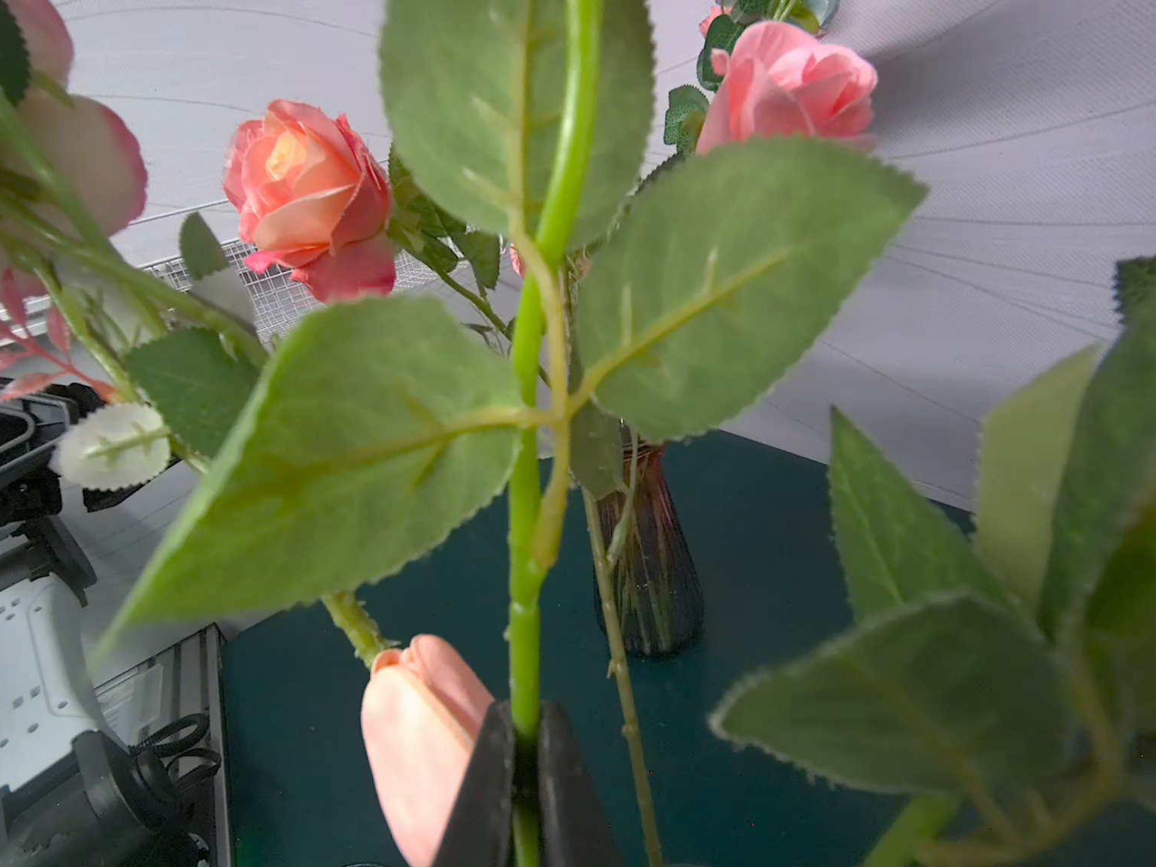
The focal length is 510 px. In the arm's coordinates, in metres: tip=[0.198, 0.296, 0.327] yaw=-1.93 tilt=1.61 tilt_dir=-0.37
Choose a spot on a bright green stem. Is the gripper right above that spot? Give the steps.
Bright green stem: at (526, 513)
Where the gripper would land: (515, 737)
Offset right in the image ~ 0.011 m
Offset up in the image ~ 0.004 m
Image right, in the arm's axes = (cos(yaw), sin(yaw)) = (cos(-1.93), sin(-1.93)) = (-0.352, -0.936)
Image up, in the arm's axes = (-sin(yaw), cos(yaw)) = (0.936, -0.352)
Move = offset right * image right + offset up * image up = 0.011 * (-0.352, -0.936) + 0.004 * (0.936, -0.352) = (0.000, -0.012) m
Target = tip + move = (0.198, 0.296) + (0.000, -0.012) = (0.198, 0.284) m
Length of the move = sqrt(0.000**2 + (-0.012)**2) = 0.012 m
Lined up (within 0.02 m)? 0.012 < 0.02, so yes
